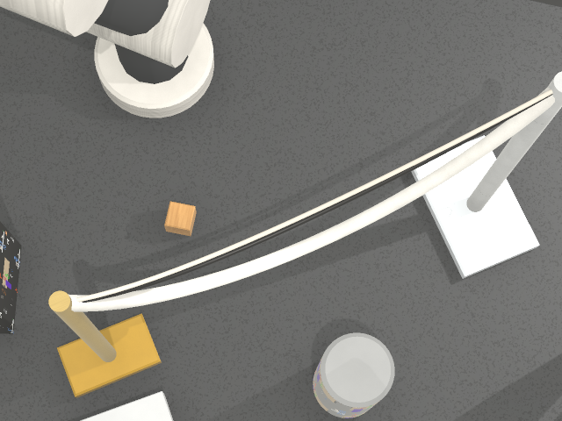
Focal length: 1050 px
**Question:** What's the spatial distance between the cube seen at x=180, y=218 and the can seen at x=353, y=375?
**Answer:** 252 mm

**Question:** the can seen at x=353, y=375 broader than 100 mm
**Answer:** no

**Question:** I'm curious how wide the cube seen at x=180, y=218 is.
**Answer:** 27 mm

